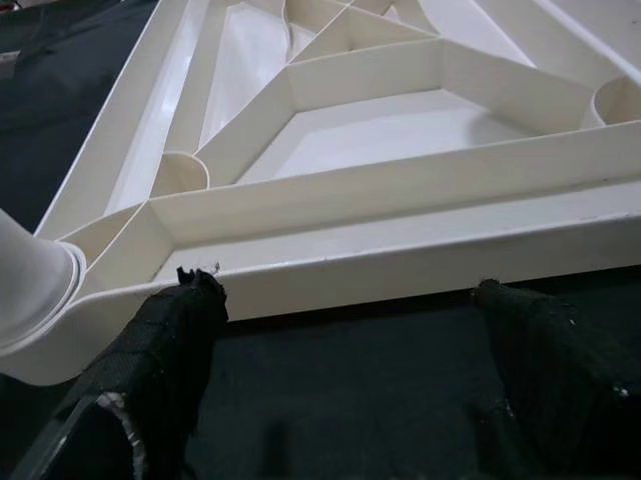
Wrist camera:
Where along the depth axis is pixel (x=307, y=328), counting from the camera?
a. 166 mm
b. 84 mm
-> a.
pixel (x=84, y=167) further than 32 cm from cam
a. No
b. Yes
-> a.
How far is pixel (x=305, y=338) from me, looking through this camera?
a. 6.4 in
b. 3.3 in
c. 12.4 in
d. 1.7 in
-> a.
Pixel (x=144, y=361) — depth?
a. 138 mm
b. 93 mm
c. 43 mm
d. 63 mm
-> d.
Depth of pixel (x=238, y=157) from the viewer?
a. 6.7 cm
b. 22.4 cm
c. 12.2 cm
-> b.
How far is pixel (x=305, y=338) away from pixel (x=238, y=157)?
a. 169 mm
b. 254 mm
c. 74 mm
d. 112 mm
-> d.
